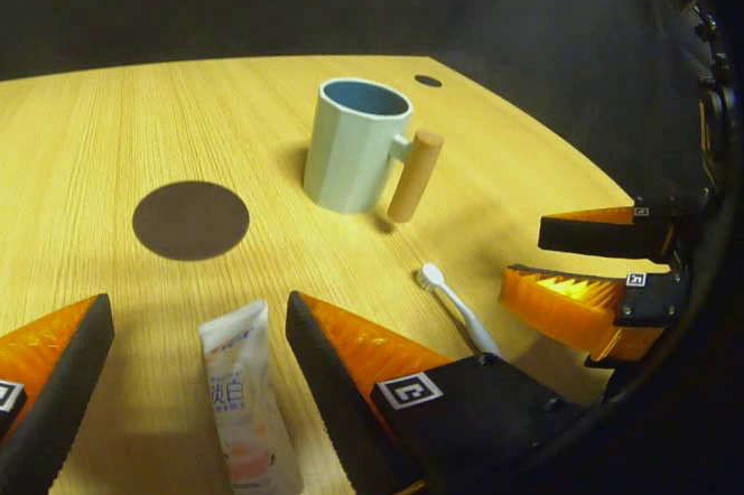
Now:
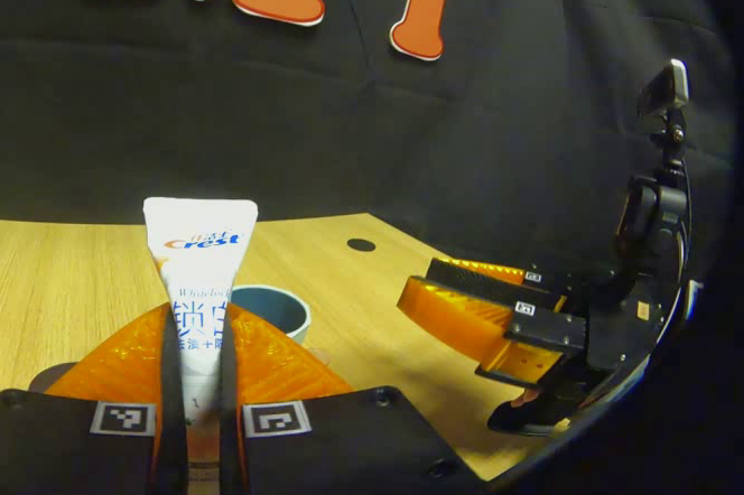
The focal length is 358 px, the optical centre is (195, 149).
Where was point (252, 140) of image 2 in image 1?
out of view
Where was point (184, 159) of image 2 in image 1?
out of view
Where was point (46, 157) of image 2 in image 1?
out of view
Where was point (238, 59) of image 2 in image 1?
out of view
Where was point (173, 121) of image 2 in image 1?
out of view
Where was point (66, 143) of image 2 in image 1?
out of view
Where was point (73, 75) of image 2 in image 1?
out of view
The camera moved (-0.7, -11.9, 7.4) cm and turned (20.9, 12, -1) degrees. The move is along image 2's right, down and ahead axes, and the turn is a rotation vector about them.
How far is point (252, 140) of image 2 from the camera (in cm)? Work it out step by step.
In image 1: out of view, so can't triangulate
Depth by eye ≈ 64.3 cm
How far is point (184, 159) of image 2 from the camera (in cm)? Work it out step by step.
In image 1: out of view, so can't triangulate
Depth by eye ≈ 62.4 cm
